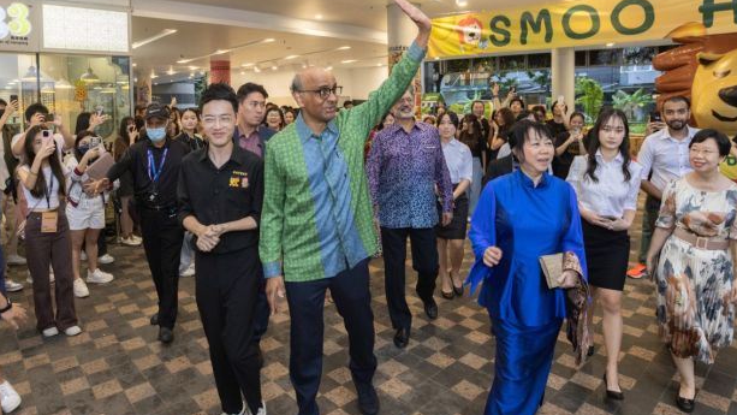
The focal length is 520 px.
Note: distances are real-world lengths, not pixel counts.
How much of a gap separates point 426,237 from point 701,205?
160 centimetres

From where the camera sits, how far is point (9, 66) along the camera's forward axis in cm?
743

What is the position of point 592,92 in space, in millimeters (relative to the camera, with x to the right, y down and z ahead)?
(7048, -3638, 16333)

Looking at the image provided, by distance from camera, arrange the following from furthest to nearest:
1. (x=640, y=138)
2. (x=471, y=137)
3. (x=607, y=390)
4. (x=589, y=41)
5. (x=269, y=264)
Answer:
(x=640, y=138)
(x=471, y=137)
(x=589, y=41)
(x=607, y=390)
(x=269, y=264)

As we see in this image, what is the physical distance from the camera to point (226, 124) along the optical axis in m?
2.31

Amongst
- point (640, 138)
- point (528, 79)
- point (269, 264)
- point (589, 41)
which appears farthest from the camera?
point (528, 79)

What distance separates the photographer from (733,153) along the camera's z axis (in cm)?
427

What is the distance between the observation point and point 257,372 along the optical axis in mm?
2385

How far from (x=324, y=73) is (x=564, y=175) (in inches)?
162

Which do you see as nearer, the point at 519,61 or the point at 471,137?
the point at 471,137

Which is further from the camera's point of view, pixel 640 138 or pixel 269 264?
pixel 640 138

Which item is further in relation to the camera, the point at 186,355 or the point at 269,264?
the point at 186,355

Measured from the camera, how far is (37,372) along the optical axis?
3.21 metres

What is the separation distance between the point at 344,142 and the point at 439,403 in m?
1.49

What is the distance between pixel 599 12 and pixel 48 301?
18.2 feet

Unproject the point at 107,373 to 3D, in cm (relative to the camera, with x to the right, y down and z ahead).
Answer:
(-160, 102, 318)

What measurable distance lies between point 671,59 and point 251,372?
5.67 m

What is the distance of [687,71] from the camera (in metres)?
5.60

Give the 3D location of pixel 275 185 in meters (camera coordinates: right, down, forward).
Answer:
(-0.41, -0.10, 2.28)

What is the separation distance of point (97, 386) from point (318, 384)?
151 centimetres

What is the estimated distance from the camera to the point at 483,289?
2365 millimetres

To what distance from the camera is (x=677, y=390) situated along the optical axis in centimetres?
287

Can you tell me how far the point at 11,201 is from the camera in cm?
941
